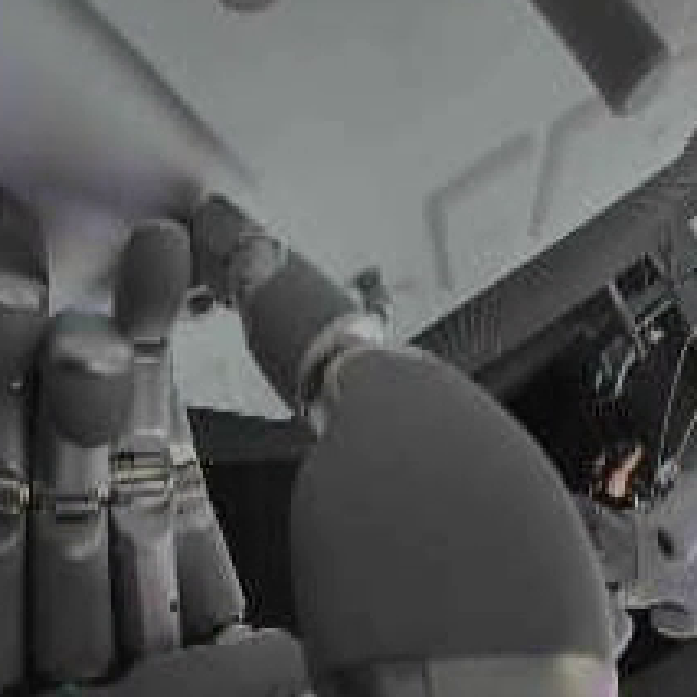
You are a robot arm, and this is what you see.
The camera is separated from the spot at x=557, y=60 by 13.7 cm.
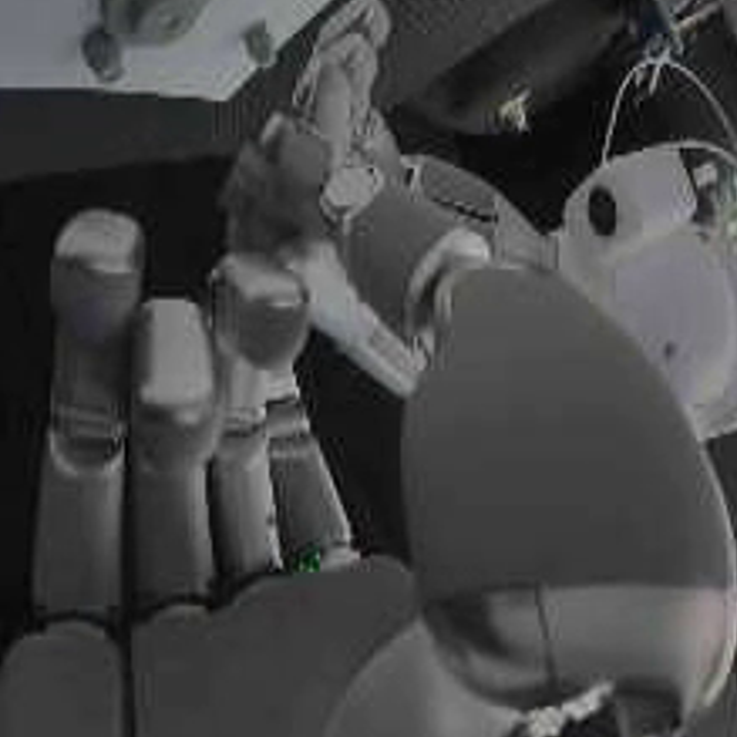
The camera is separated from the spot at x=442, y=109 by 129.2 cm.
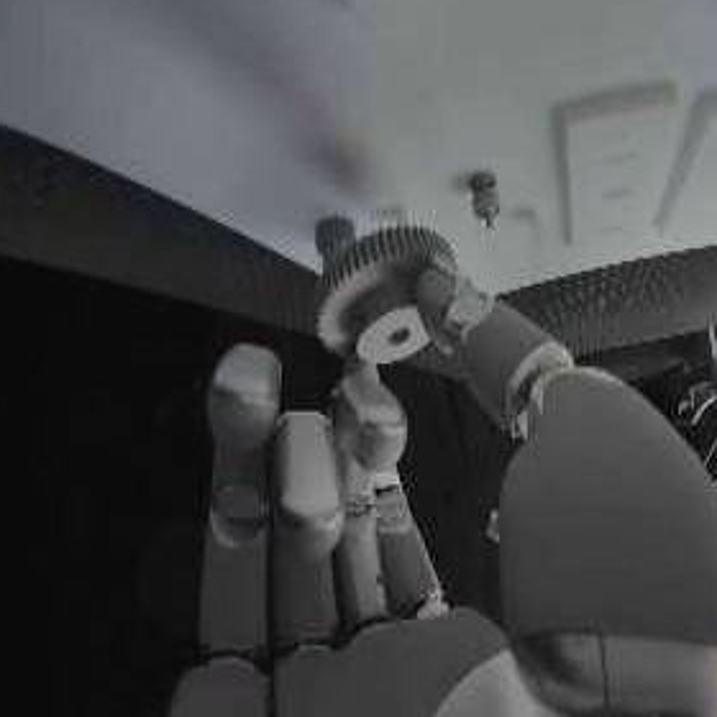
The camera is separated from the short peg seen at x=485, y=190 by 14.9 cm.
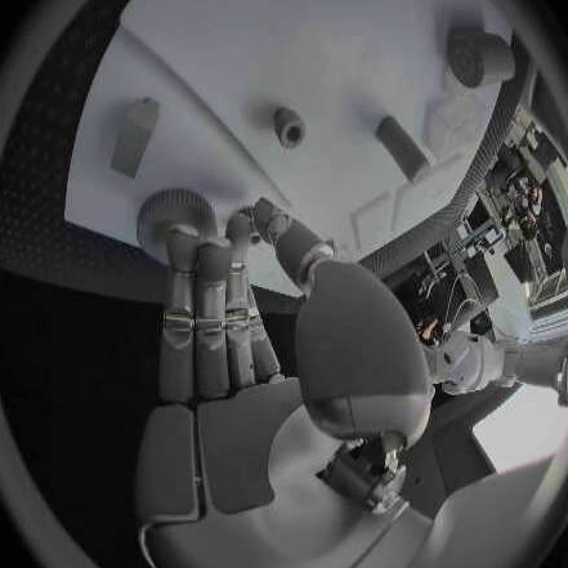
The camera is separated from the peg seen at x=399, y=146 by 7.5 cm.
